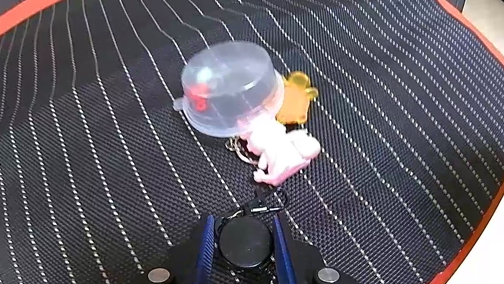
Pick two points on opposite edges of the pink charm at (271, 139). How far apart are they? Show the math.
Actual size ≈ 3.5 cm
Edges: (257, 118), (295, 173)
Size in the image = √((295 - 257)² + (173 - 118)²) = 67 px
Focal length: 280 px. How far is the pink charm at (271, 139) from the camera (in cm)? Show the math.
Distance = focal length · actual size / size in the image = 280 · 3.5 / 67 = 14.6 cm
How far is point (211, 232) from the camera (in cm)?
11.3
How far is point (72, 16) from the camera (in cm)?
23.0
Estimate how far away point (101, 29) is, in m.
0.213
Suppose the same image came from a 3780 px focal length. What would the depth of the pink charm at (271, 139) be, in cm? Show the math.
Distance = focal length · actual size / size in the image = 3780 · 3.5 / 67 = 197.5 cm
